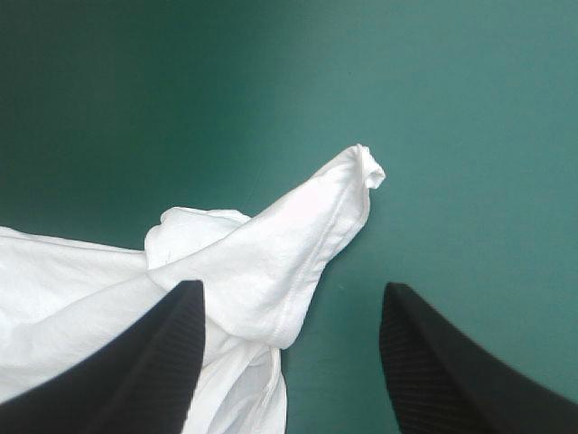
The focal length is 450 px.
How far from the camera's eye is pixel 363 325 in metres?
0.354

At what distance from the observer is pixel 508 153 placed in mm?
364

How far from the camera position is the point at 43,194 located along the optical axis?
0.419m

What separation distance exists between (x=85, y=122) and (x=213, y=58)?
13.7cm

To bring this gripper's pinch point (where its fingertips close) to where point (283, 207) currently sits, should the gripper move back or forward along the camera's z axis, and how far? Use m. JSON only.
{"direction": "forward", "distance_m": 0.217}

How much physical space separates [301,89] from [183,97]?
0.111 m

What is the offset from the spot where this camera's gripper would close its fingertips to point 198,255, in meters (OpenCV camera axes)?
(-0.073, 0.015, 0.233)

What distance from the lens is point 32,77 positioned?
0.448m

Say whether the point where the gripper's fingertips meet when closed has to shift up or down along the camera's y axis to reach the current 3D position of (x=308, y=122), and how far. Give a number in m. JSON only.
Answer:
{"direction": "up", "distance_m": 0.097}

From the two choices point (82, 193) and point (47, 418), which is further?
point (82, 193)

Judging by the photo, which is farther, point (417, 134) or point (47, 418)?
point (417, 134)

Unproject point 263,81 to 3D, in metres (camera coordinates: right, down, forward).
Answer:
(-0.023, -0.105, 0.410)

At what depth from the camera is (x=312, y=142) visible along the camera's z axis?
391 millimetres

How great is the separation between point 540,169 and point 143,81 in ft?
1.172

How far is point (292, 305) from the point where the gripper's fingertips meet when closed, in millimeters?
241

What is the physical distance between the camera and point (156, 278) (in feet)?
1.226

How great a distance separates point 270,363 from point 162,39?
0.315 meters

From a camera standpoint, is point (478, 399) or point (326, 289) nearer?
point (478, 399)

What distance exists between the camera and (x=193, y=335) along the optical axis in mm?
109

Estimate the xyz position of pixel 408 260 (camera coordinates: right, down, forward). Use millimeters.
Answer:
(97, 52, 358)

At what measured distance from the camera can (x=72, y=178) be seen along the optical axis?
1.372 feet

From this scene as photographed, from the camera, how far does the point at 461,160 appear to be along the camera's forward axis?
368 mm

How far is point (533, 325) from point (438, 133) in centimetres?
16.4

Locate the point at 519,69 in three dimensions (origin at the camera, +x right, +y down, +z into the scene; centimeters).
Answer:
(19.4, -10.6, 37.6)

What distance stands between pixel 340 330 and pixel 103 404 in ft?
1.009
